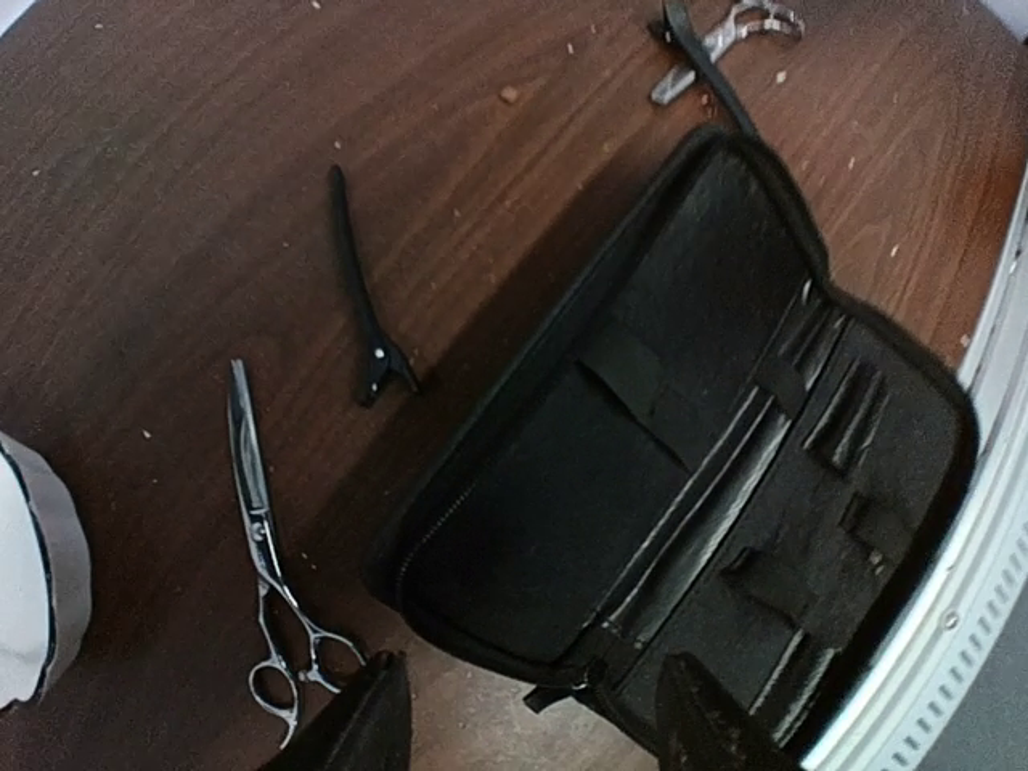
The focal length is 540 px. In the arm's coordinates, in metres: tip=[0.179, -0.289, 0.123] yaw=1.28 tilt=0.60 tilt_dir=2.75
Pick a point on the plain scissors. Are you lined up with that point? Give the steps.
Plain scissors: pixel (683, 76)
Where the gripper would land if it went straight down: (516, 599)
Gap right in the image ≈ 0.086 m
Gap up in the image ≈ 0.248 m
Image right, in the arm's axes = (cos(yaw), sin(yaw)) = (cos(1.28), sin(1.28)) = (0.287, 0.958)
Image up, in the arm's axes = (-sin(yaw), cos(yaw)) = (-0.958, 0.287)
Move = gap right · image right + gap up · image up = 0.086 · (0.287, 0.958) + 0.248 · (-0.958, 0.287) = (-0.213, 0.154) m
Goal = tip + move = (0.179, -0.289) + (-0.213, 0.154) = (-0.034, -0.135) m
Distance to move = √((-0.213)² + 0.154²) = 0.263 m
Lined up (within 0.02 m)? 0.263 ≥ 0.02, so no
